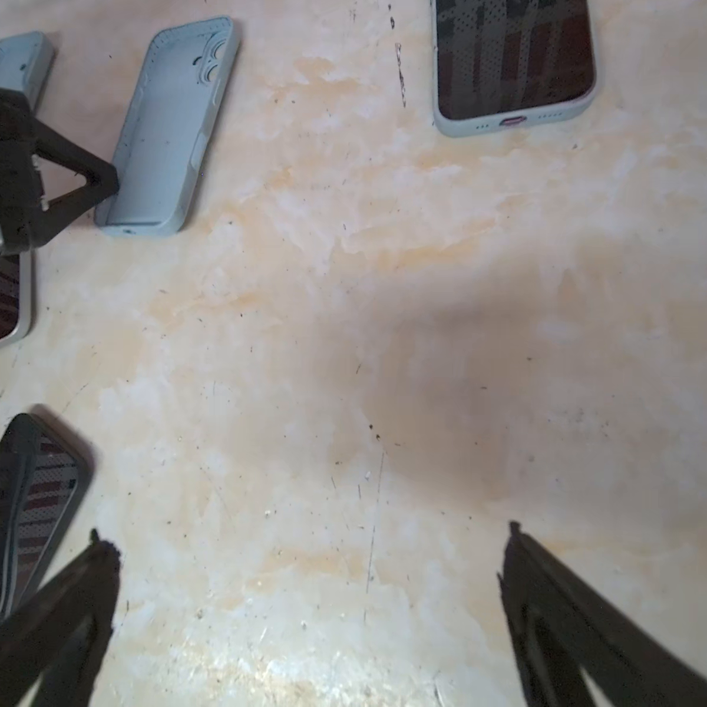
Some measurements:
Which way does the case at (190,57) need to move, left or right, to be horizontally centred in the photo? Right.
Is the straight-line distance from the robot's fingertips to the phone at (516,55) more than 20 inches? Nope.
Determine whether a 20 inches forward translation of the gripper leaves the fingertips short of the point level with the case at (190,57). Nope.
